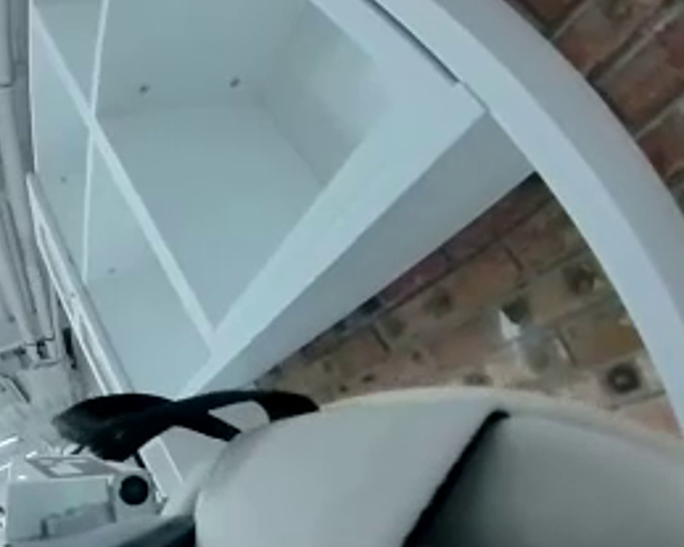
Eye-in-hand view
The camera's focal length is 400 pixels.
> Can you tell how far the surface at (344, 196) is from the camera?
approximately 20cm
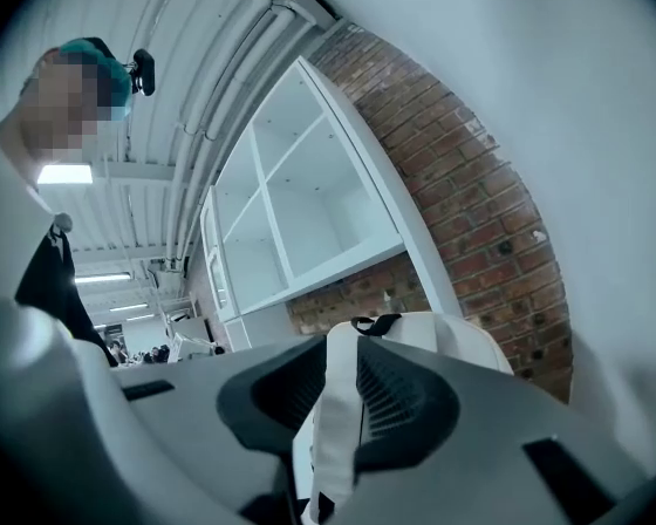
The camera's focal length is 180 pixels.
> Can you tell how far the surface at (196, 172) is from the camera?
approximately 128cm
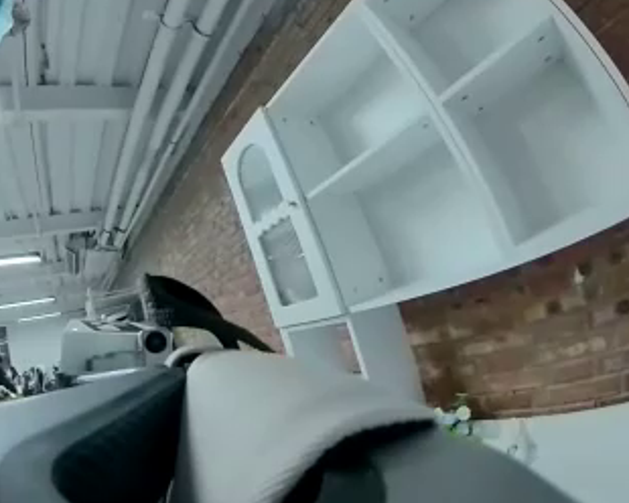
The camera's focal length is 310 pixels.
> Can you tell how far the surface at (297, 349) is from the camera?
approximately 101cm
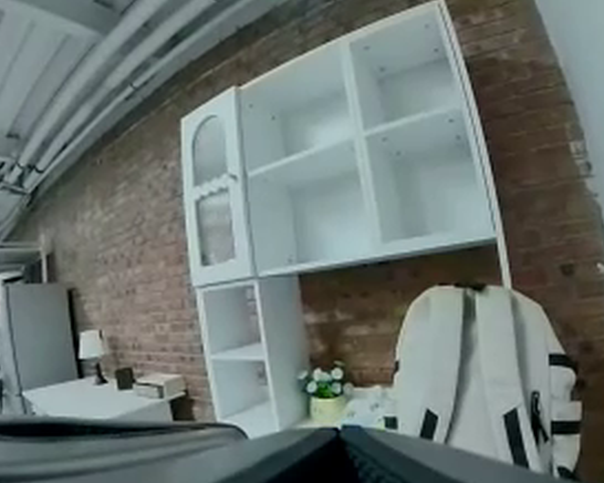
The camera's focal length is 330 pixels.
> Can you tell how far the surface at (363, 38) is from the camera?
approximately 89cm
